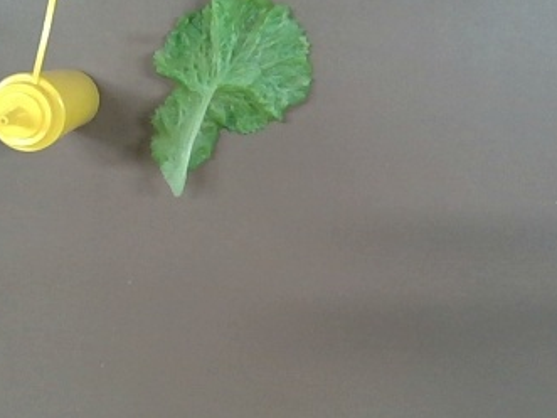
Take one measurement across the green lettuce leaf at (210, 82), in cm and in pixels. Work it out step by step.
Actual size ≈ 14.3 cm
Edge pixels: (152, 126), (295, 19)
Size in pixels = √((295 − 152)² + (126 − 19)²) = 179 px
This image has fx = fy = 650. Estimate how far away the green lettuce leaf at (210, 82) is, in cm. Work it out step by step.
Depth = focal length × actual size / size in pixels = 650 × 14.3 / 179 = 51.9 cm
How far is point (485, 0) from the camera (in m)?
0.527
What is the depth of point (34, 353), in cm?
58.4
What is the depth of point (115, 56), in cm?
52.9
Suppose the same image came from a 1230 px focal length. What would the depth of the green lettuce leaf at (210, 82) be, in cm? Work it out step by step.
Depth = focal length × actual size / size in pixels = 1230 × 14.3 / 179 = 98.3 cm
